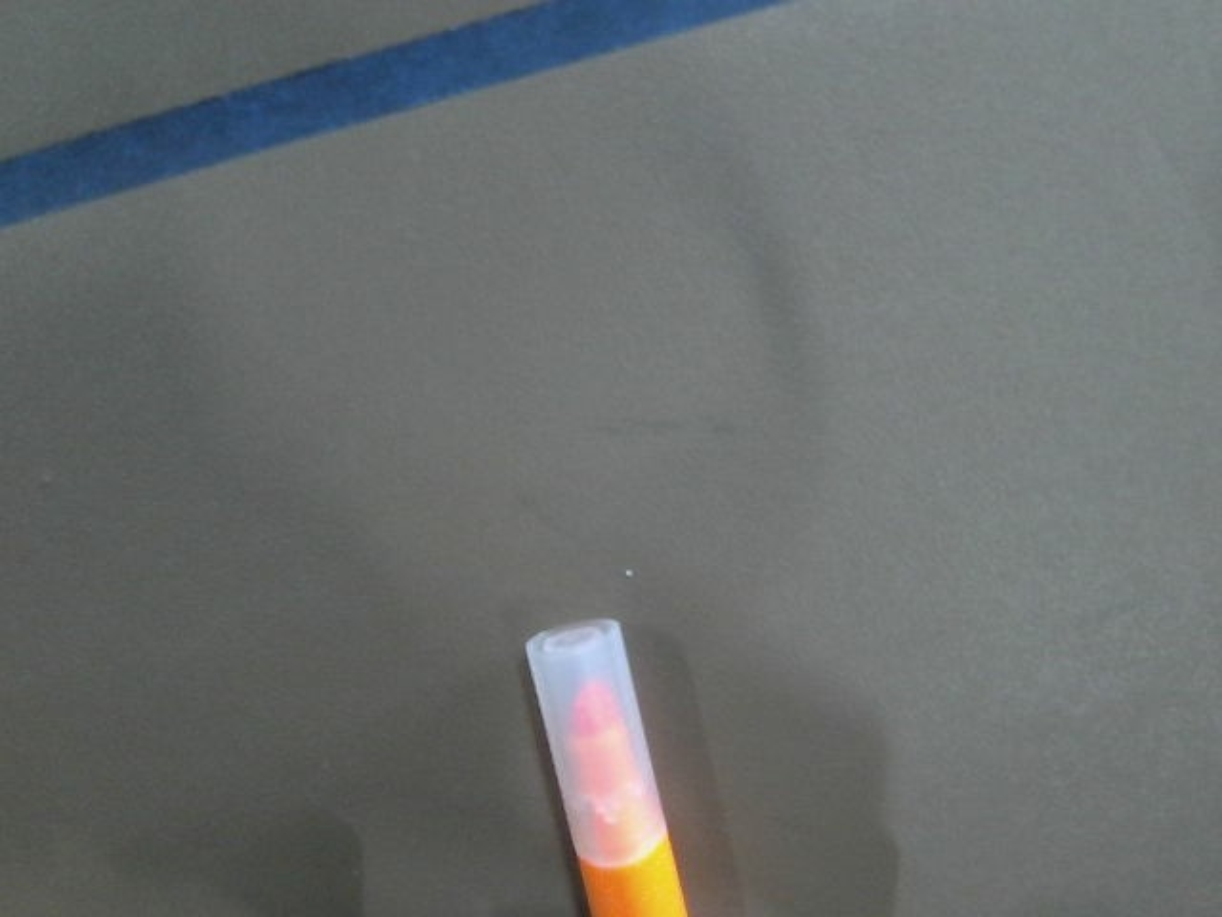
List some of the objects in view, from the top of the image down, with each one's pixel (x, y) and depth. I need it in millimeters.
1. blue tape strip: [554, 33]; 140 mm
2. orange highlighter pen: [581, 673]; 142 mm

